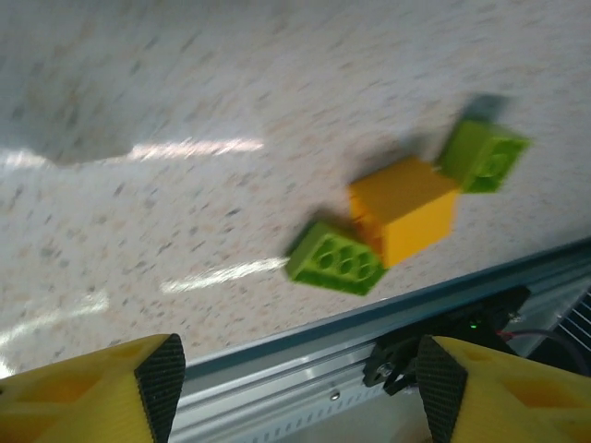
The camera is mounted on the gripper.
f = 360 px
the move, not forward, that aims the claw at the small green brick at x=482, y=157 in centimeters?
8.5 centimetres right and 2.3 centimetres up in the gripper frame.
Is the robot's tool lined up with the yellow-orange brick at x=403, y=209, allowing 2 centimetres of error?
no
Give the distance from the end effector fingertips to the flat green brick at x=337, y=261. [centimeters]
I'd put it at 9.7 centimetres.
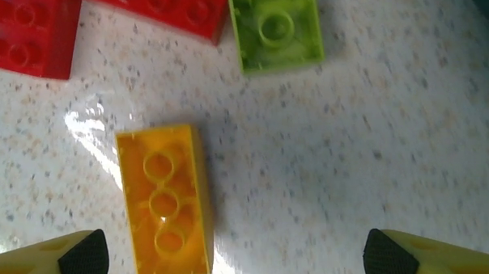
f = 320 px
the move, not forward, that aims the claw at the small square green brick at x=275, y=24 in centimeters?
1.5 centimetres right and 5.4 centimetres up in the gripper frame.
Is the robot's tool lined up with the oblong orange-yellow plastic brick at x=165, y=201, allowing 1 centimetre of error?
no
